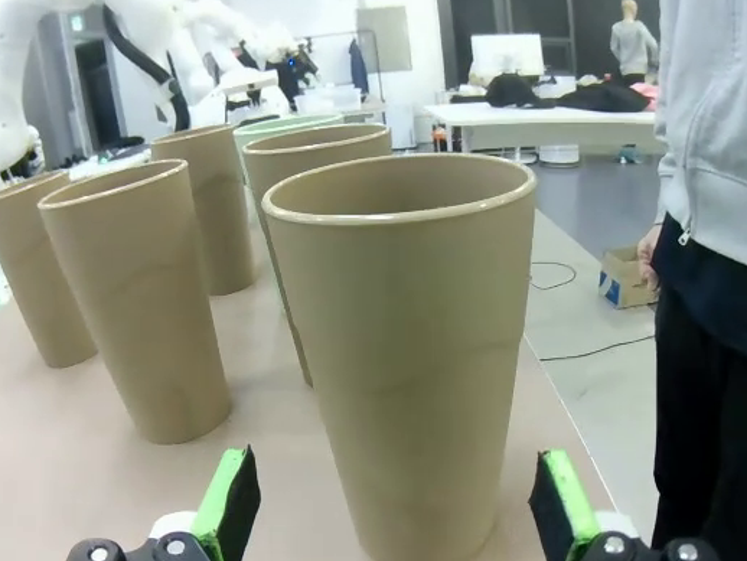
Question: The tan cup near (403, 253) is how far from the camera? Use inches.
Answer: 5.2 inches.

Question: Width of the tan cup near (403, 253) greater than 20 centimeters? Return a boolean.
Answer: False

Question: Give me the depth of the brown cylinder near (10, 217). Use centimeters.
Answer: 33.8 centimeters.

